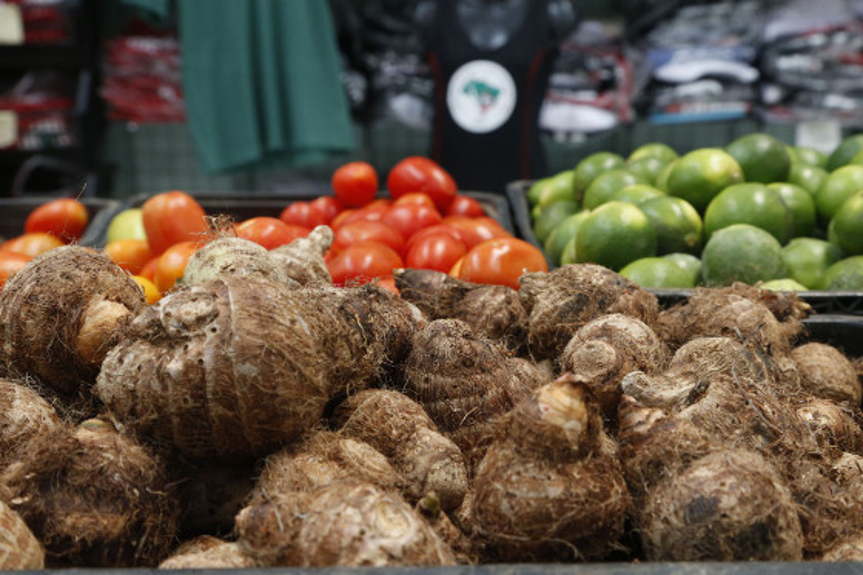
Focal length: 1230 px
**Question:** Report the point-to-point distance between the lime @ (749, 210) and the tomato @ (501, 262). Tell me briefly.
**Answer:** approx 0.207 meters

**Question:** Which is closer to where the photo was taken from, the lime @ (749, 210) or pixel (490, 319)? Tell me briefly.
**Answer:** Going with pixel (490, 319).

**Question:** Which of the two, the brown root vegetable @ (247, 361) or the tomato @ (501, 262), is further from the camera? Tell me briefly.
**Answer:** It would be the tomato.

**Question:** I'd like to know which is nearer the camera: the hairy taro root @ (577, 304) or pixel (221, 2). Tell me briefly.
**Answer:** Should be the hairy taro root @ (577, 304).

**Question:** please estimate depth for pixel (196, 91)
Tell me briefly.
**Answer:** It's roughly 1.306 meters from the lens.

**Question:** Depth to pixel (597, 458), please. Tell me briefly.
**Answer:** Depth: 0.598 meters.

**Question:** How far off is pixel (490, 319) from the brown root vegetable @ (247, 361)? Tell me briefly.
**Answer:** It comes to 0.192 meters.

